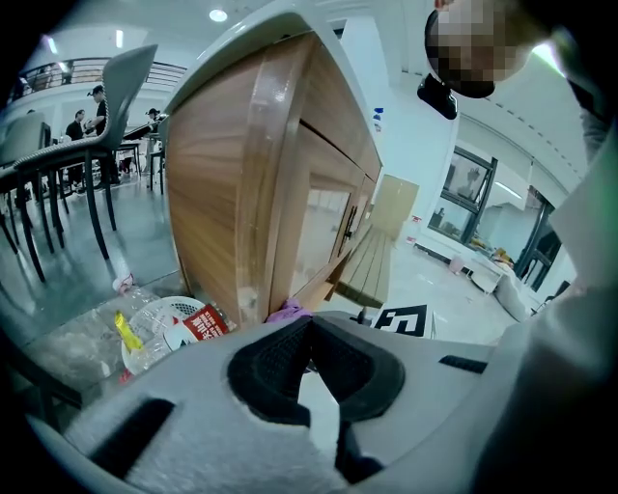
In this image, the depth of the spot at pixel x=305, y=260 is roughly 0.22 m.
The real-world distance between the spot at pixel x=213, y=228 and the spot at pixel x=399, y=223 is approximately 2.64 m.
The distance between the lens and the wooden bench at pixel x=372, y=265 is 1.14 m.
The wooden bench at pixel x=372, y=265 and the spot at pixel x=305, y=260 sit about 1.08 m from each other.
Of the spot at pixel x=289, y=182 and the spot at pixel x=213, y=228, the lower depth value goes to the spot at pixel x=289, y=182.
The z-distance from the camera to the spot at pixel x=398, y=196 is 2.10 m.
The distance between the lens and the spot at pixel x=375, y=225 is 2.41 m.
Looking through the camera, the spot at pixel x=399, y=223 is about 2.20 m away.
